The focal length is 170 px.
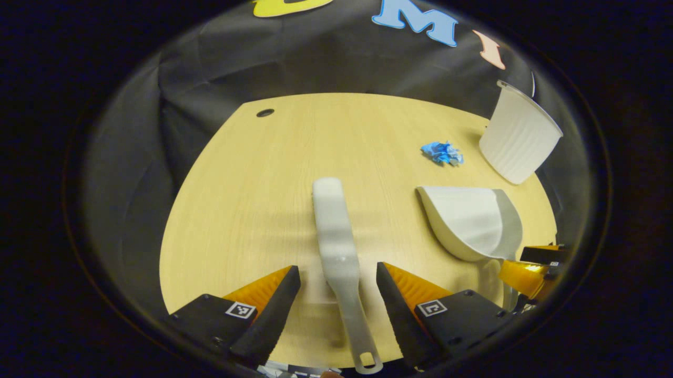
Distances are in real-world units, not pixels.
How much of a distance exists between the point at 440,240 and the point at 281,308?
0.711 ft

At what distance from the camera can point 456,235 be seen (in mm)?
165

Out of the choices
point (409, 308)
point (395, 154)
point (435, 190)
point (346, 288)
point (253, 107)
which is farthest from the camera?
point (253, 107)

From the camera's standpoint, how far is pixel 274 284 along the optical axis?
101 mm

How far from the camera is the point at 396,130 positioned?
0.374 m

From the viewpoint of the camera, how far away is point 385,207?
239 millimetres

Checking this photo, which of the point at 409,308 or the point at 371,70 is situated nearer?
the point at 409,308

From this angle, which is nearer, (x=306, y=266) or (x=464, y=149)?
(x=306, y=266)

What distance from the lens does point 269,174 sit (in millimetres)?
282

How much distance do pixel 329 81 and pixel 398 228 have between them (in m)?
0.670

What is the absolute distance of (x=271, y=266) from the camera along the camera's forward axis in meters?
0.179

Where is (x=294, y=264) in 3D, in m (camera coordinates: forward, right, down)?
(0.183, -0.052, 0.103)

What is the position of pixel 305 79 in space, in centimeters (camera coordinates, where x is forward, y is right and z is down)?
(53.3, -12.7, -52.4)

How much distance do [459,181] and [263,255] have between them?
377 millimetres

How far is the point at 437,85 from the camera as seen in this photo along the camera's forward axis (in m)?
0.501

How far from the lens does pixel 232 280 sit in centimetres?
15.7

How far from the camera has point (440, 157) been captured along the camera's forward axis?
0.282m

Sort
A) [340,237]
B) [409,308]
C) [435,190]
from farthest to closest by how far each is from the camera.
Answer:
[435,190]
[340,237]
[409,308]

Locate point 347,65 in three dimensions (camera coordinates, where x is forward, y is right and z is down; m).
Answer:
(0.483, 0.045, -0.565)

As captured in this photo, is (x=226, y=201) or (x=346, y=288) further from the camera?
(x=226, y=201)

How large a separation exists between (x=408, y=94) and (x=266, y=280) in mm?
821

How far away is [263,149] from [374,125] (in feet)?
0.901

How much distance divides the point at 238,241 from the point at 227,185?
12.8 centimetres
